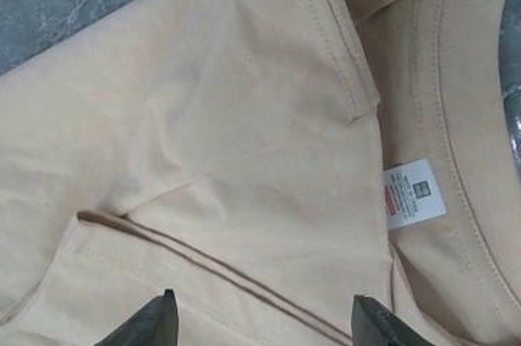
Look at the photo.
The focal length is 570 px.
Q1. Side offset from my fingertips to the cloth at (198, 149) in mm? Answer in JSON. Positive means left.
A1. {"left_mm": 25}

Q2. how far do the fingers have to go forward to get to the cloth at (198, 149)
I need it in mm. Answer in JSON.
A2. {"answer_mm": 83}

